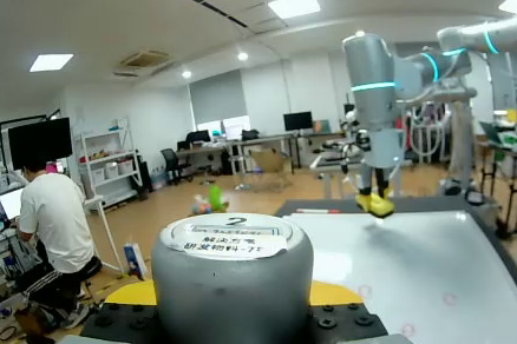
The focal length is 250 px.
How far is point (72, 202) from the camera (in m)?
1.260
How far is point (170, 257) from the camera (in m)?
0.066
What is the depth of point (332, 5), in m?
2.715
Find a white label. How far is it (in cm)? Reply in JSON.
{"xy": [230, 245], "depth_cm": 6.9}
